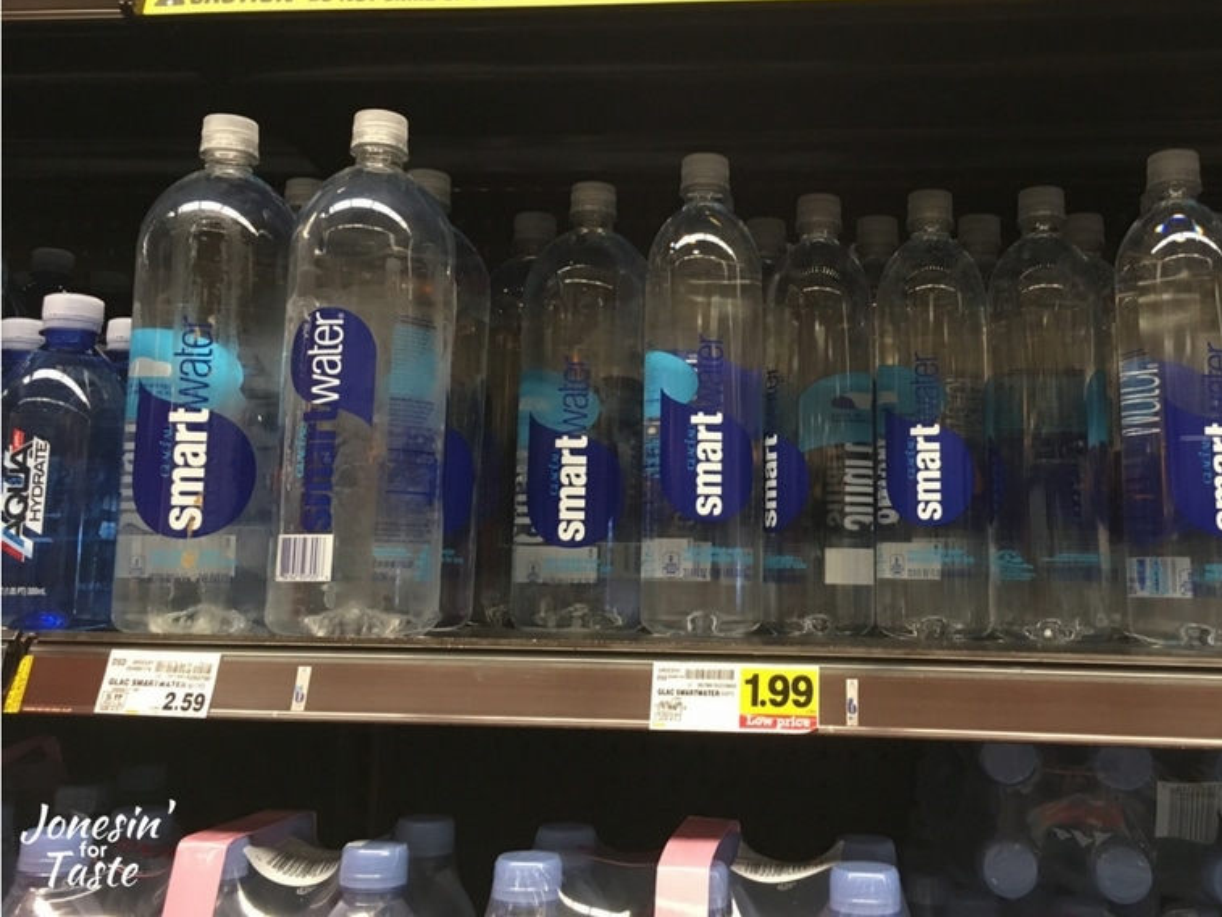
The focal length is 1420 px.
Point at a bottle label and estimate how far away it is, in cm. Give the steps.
Position in the image: (189, 431)
Edge pixels: (183, 315), (186, 570)
Span in pixels = sqrt((186 - 183)^2 + (570 - 315)^2) = 255 px
Real span: about 15.5 cm
Distance = focal length * real span / span in pixels = 1420 * 15.5 / 255 = 86.3 cm
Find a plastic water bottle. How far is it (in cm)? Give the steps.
Position in the image: (364, 401)
Edge pixels: (349, 633), (383, 110)
Span in pixels = sqrt((383 - 349)^2 + (633 - 110)^2) = 524 px
Real span: about 31.9 cm
Distance = focal length * real span / span in pixels = 1420 * 31.9 / 524 = 86.4 cm
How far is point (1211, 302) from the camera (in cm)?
93.2
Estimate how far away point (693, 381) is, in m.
0.874
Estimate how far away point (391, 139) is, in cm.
91.5
